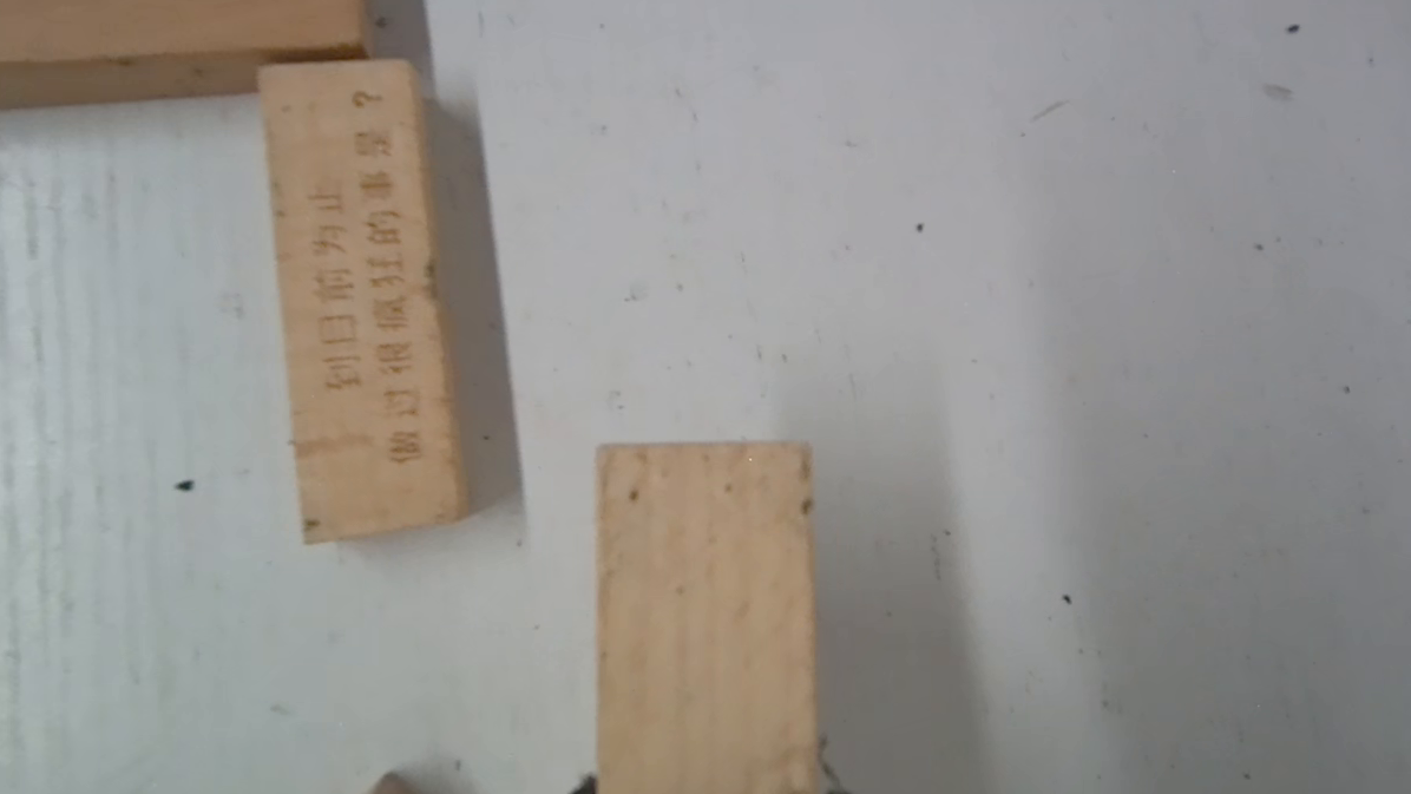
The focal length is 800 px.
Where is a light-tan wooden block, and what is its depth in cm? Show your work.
Pixel: (700, 522)
Opposite edges: (598, 771), (816, 771)
Size in the image = 816 - 598 = 218 px
True size ~ 2.4 cm
Distance from the camera = focal length * true size / size in the image = 800 * 2.4 / 218 = 8.8 cm
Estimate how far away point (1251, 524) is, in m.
0.179
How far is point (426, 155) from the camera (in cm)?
14.0
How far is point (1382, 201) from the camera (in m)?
0.197
